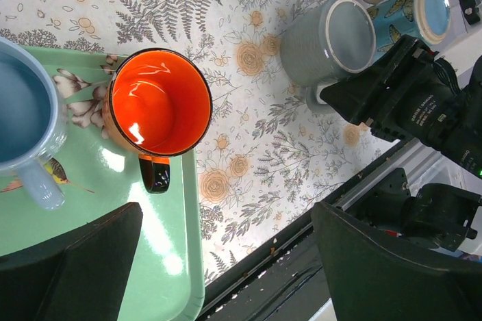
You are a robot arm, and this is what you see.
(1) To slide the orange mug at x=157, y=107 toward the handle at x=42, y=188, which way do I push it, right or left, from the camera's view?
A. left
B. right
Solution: A
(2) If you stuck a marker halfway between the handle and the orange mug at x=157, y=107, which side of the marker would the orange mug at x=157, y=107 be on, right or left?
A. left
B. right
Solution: B
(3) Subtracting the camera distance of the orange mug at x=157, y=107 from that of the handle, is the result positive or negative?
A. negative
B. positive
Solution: A
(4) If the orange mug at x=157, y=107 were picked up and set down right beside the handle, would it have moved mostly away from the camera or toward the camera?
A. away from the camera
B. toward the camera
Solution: B
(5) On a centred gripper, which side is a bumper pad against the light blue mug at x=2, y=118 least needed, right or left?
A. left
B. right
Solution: B
